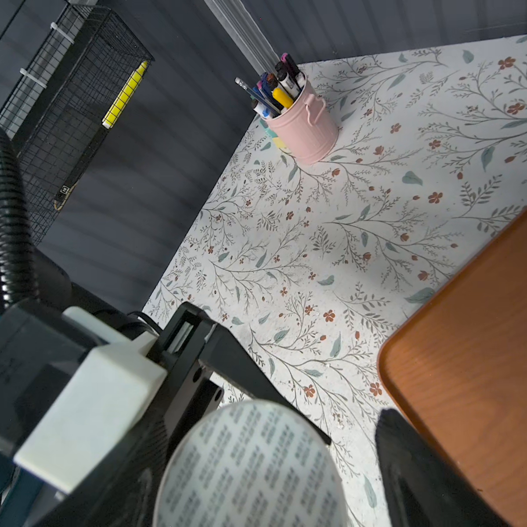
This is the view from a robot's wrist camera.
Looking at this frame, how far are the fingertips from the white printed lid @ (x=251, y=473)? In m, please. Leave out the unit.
0.014
